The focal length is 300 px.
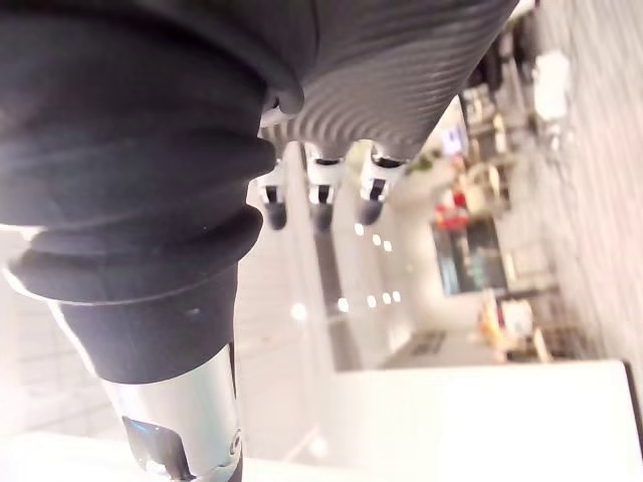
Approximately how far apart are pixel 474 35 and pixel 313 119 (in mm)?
41

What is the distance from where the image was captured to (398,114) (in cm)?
8.3

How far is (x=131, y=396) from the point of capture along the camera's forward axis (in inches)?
2.42

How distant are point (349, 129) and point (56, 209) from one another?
0.07 m

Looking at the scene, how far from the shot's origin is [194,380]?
6.6 centimetres

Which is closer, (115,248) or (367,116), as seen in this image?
(115,248)

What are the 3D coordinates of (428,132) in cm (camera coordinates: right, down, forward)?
(4.1, -4.3, 10.8)

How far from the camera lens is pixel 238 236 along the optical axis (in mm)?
63

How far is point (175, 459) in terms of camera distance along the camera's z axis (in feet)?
0.22

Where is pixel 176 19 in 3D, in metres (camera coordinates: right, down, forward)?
(-0.016, -0.027, 0.035)

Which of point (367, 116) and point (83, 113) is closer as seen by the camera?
point (83, 113)

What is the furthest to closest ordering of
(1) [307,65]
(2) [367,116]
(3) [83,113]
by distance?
(2) [367,116]
(1) [307,65]
(3) [83,113]

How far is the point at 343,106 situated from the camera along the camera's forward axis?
0.08 metres

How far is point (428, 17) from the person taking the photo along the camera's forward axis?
5.4 cm

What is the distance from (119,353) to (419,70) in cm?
8.7

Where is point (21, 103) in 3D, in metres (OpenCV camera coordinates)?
(-0.033, -0.017, 0.034)

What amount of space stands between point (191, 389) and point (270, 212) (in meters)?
0.11

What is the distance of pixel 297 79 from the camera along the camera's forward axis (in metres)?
0.06

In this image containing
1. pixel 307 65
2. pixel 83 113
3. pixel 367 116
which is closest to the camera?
pixel 83 113

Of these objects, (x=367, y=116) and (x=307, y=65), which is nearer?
(x=307, y=65)

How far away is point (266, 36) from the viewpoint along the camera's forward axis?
0.05 meters

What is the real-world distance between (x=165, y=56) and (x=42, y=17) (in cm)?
1.3
